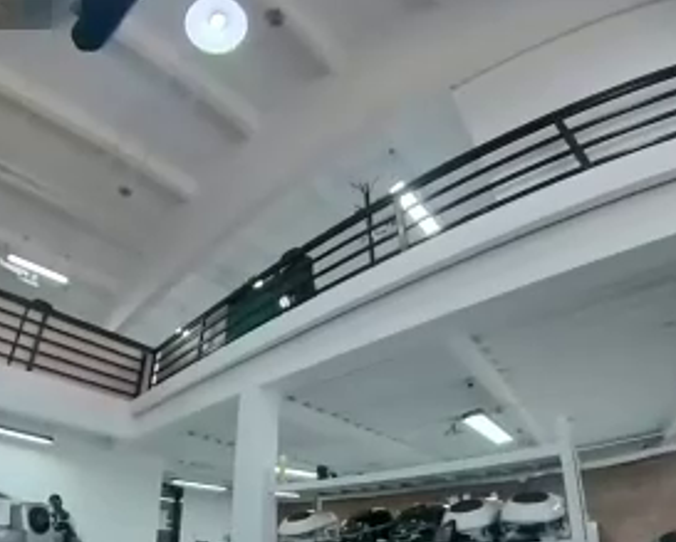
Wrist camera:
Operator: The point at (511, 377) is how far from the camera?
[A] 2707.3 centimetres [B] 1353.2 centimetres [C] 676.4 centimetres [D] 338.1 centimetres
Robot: [D]
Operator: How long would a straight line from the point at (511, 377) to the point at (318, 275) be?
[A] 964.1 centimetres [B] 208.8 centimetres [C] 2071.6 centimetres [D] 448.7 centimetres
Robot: [B]
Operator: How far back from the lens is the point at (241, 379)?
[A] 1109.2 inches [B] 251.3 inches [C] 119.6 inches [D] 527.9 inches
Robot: [C]
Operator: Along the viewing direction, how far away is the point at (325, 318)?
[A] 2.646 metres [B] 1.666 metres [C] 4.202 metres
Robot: [A]
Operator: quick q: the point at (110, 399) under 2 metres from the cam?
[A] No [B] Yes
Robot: [A]
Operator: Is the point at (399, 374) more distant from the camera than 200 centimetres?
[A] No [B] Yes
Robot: [B]
